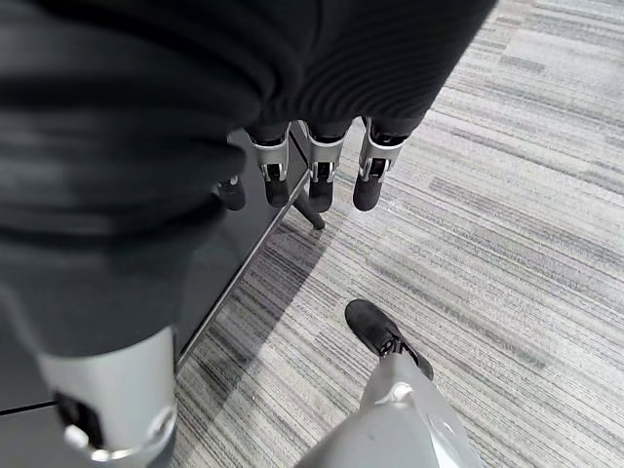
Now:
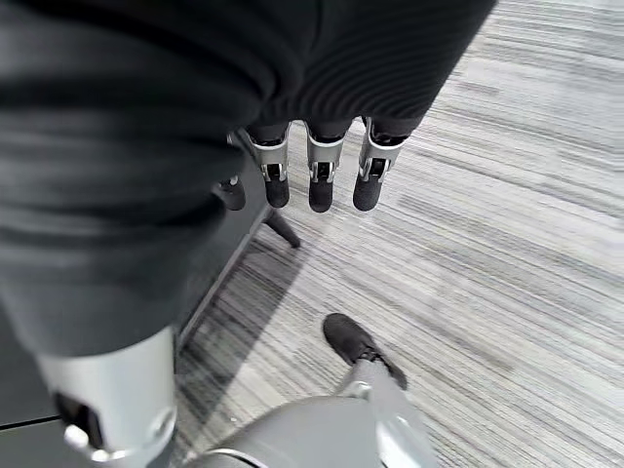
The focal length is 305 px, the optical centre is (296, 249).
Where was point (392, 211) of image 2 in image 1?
[422, 194]
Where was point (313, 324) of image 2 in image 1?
[335, 308]
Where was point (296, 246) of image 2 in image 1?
[320, 228]
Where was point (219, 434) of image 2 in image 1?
[240, 411]
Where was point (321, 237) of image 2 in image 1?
[345, 220]
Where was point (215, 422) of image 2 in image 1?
[236, 399]
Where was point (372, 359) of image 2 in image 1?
[400, 349]
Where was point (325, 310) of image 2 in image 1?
[348, 295]
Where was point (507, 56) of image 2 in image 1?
[556, 29]
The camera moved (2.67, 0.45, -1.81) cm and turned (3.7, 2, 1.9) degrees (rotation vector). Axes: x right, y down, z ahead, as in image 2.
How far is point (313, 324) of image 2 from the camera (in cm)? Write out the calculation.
Match in image 1: (335, 308)
Lens distortion: small
Corrected for the turn = (335, 308) rotated by (-3.7, -2, -1.9) degrees = (327, 327)
Parallax in x = 327 - 313 = 14 px
Pixels from centre = 327 - 296 = 31 px
Depth = (focal length · move right - pixels from centre · move ahead) / parallax = (305 · 2.67 - 31 · (-1.81)) / 14 = (814.35 - (-56.11)) / 14 = 870.46 / 14 = 62.2 cm
